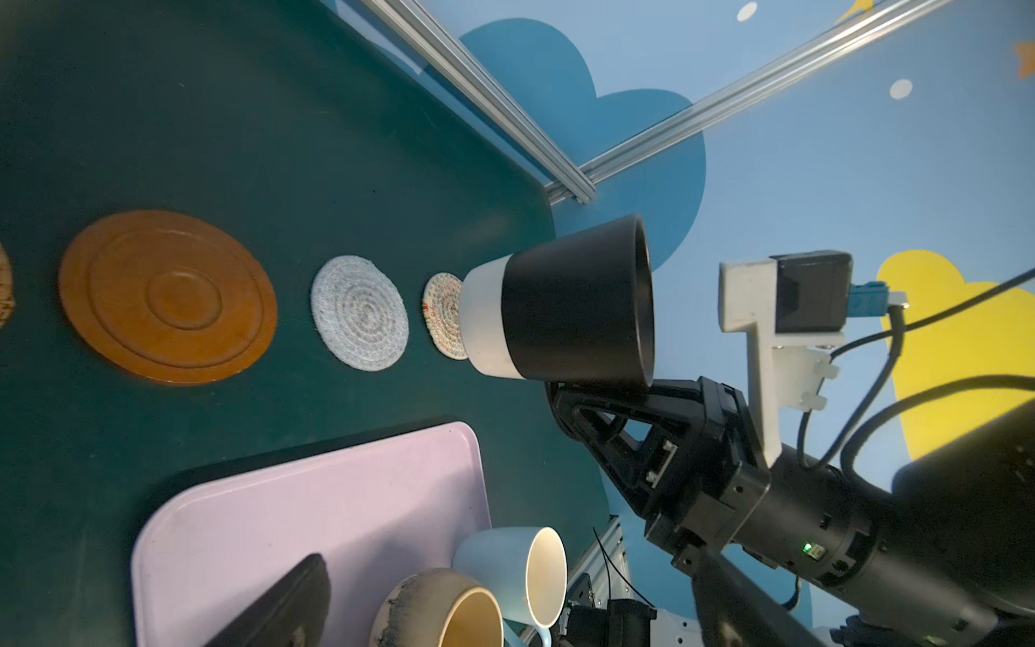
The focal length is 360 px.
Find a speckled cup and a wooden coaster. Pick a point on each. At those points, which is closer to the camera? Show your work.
Speckled cup: pixel (440, 610), depth ≈ 27.3 cm
Wooden coaster: pixel (167, 293), depth ≈ 23.4 cm
Comparison: 23.4 < 27.3
Closer: wooden coaster
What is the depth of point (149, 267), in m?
0.23
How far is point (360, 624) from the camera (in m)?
0.30
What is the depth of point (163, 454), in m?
0.22
